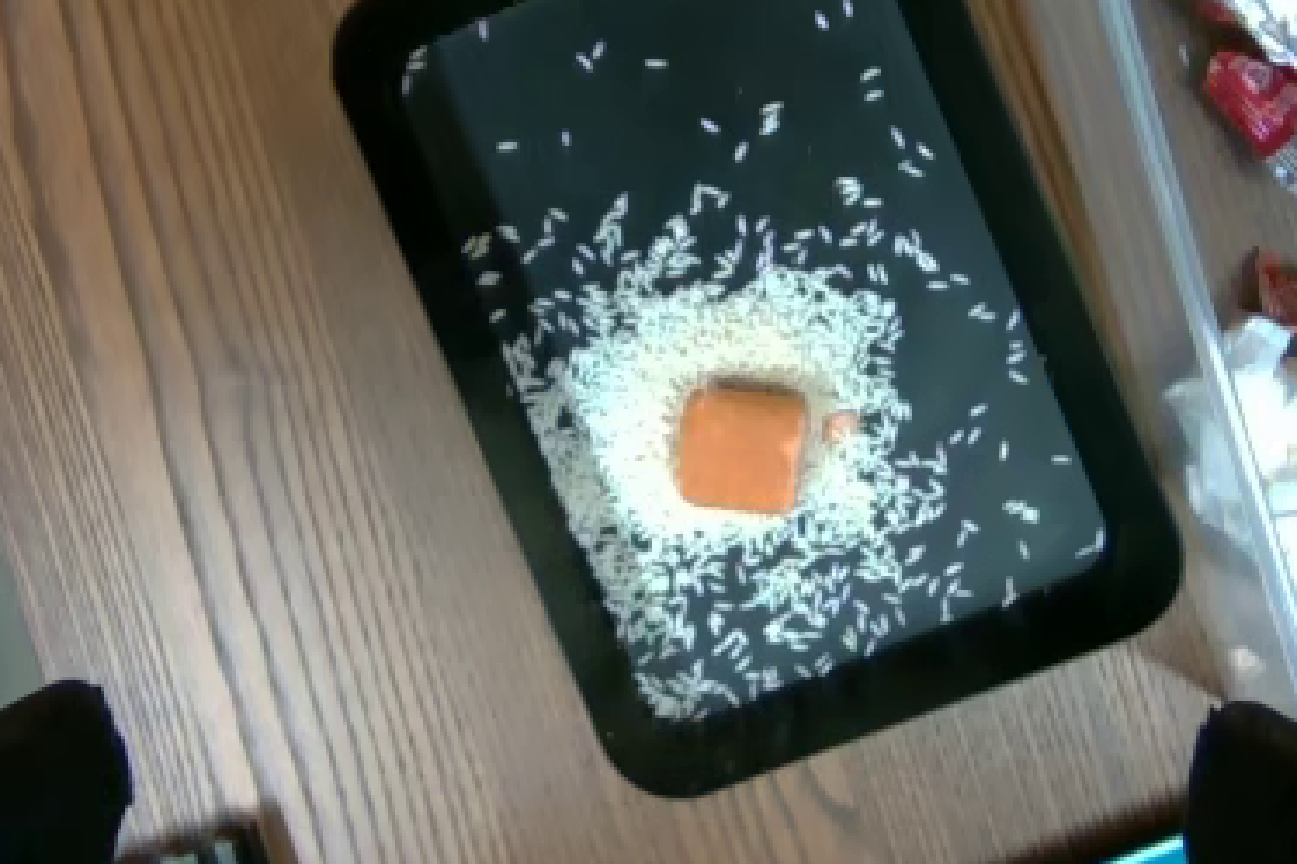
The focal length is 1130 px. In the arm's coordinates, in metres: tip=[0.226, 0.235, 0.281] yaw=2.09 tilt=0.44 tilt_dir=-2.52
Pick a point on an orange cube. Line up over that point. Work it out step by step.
Orange cube: pixel (743, 428)
Going straight down, the gripper lands at: (692, 440)
Error right in the picture: about 0.016 m
Error up in the picture: about 0.004 m
Picture right, in the arm's axes = (cos(yaw), sin(yaw)) = (cos(2.09), sin(2.09)) = (-0.496, 0.868)
Picture up, in the arm's axes = (-sin(yaw), cos(yaw)) = (-0.868, -0.496)
Move = error right * picture right + error up * picture up = 0.016 * (-0.496, 0.868) + 0.004 * (-0.868, -0.496) = (-0.011, 0.012) m
Goal = tip + move = (0.226, 0.235) + (-0.011, 0.012) = (0.215, 0.247) m
Distance to move = sqrt((-0.011)^2 + 0.012^2) = 0.016 m
Lined up before the move (within 0.02 m)? 0.016 < 0.02, so yes
